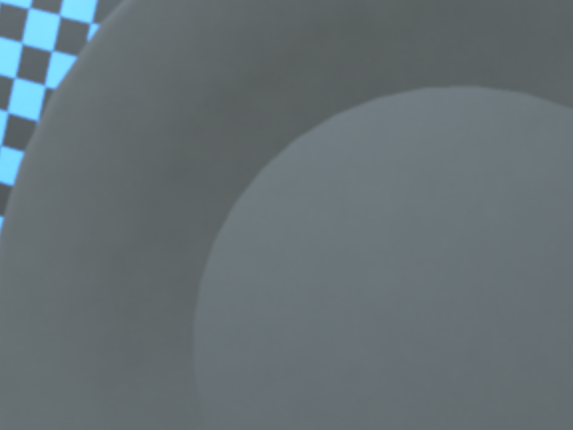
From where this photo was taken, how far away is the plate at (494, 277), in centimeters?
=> Around 19.5 cm.
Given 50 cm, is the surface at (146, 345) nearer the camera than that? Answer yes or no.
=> Yes.
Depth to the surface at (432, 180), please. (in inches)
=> Around 7.8 in.
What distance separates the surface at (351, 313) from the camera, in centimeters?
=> Around 20.3 cm.
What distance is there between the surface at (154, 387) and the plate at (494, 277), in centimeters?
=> Around 8.6 cm.
